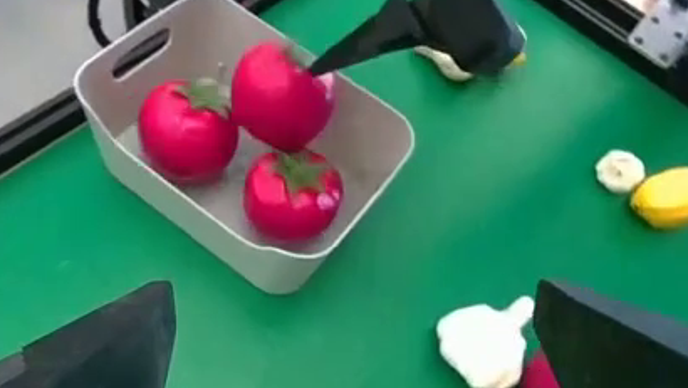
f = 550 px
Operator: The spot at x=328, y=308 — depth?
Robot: Approximately 38 centimetres.
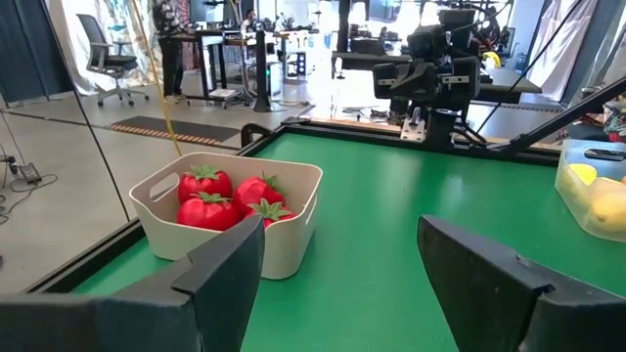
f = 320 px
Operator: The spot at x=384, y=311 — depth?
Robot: Approximately 31 centimetres.
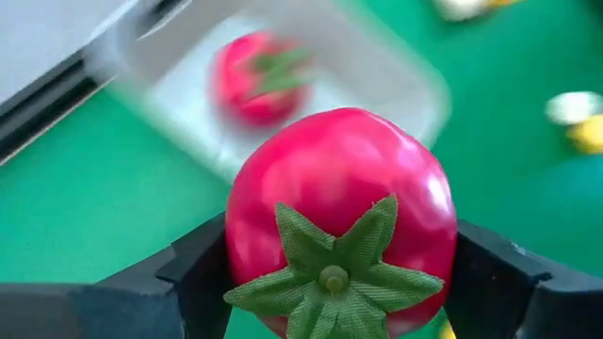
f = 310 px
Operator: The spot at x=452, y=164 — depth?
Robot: Approximately 31 centimetres.
